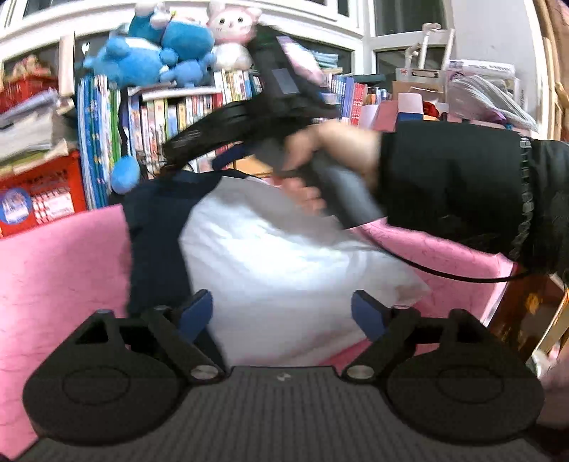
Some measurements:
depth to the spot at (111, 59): 386 millimetres.
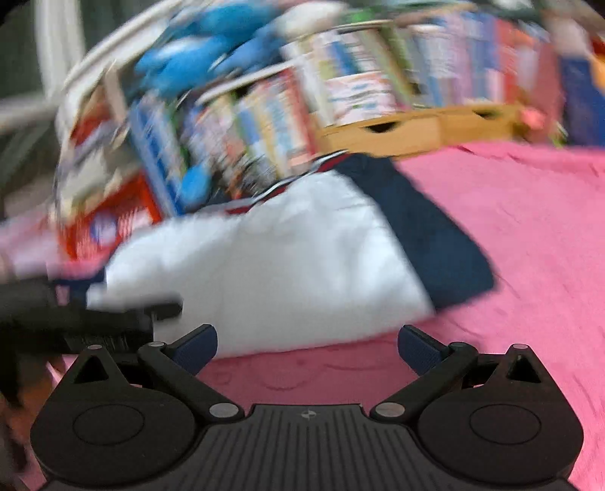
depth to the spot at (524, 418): 40 millimetres.
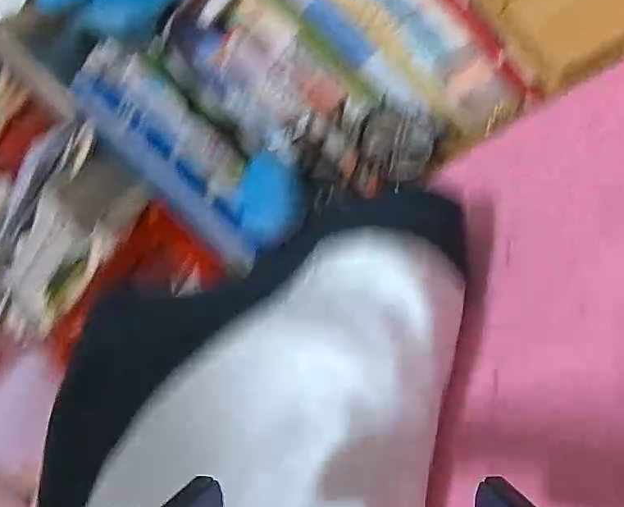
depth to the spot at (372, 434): 203 millimetres.
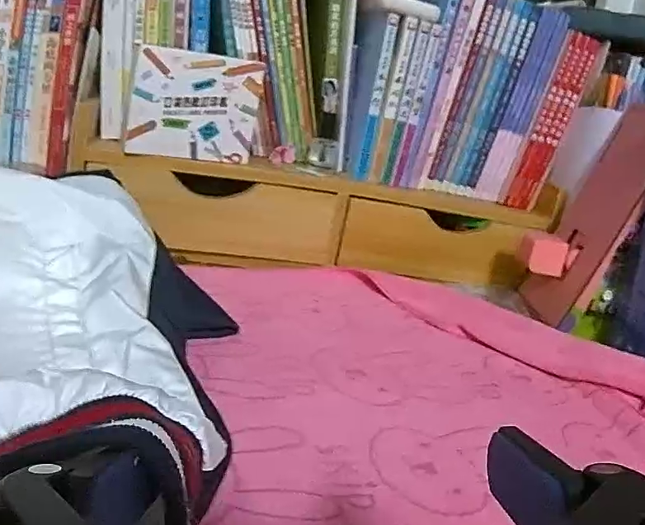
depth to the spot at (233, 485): 258 millimetres.
